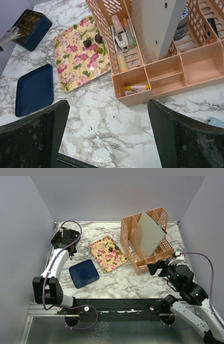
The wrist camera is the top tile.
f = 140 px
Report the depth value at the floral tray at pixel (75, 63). About 52.1 cm from the camera.
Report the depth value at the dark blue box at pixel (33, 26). Depth: 65.4 cm.
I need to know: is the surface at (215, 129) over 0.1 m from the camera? no
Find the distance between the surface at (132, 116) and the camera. Depth: 37.9 cm.
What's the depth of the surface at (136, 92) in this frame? 37.9 cm.
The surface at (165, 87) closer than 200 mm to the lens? no
